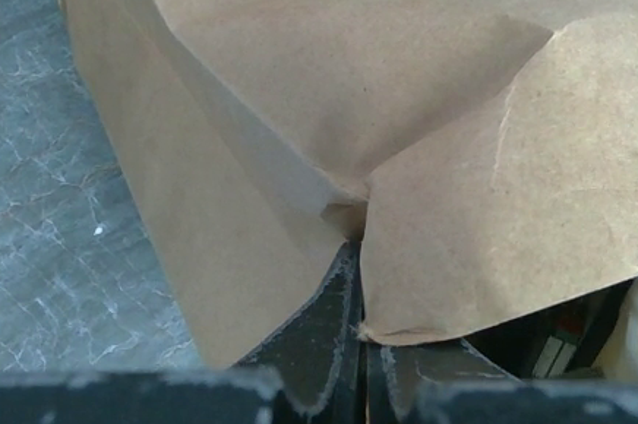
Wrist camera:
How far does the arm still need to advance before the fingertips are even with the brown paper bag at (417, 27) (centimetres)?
2.5cm
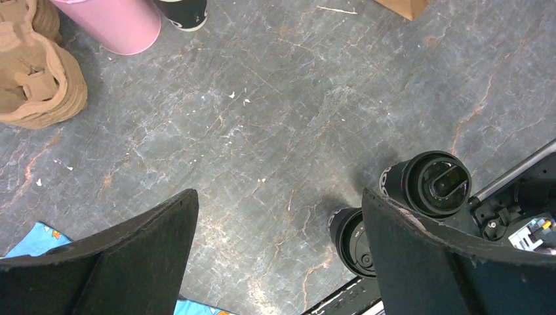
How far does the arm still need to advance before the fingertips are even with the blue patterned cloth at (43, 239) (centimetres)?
9.2cm
